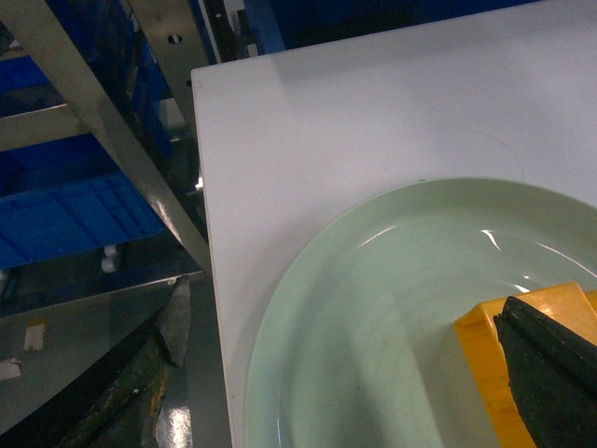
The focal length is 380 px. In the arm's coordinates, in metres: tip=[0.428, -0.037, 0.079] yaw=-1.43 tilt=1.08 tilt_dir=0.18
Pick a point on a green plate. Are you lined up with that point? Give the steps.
Green plate: pixel (373, 309)
Going straight down, the gripper lands at: (341, 365)
Error right in the image: about 0.015 m
Error up in the image: about 0.022 m
Image right, in the arm's axes = (cos(yaw), sin(yaw)) = (cos(-1.43), sin(-1.43)) = (0.140, -0.990)
Image up, in the arm's axes = (-sin(yaw), cos(yaw)) = (0.990, 0.140)
Move = error right * image right + error up * image up = 0.015 * (0.140, -0.990) + 0.022 * (0.990, 0.140) = (0.024, -0.012) m
Target = tip + move = (0.428, -0.037) + (0.024, -0.012) = (0.452, -0.049) m
Distance to move = sqrt(0.024^2 + (-0.012)^2) = 0.027 m
Lined up (within 0.02 m)? 0.027 >= 0.02, so no
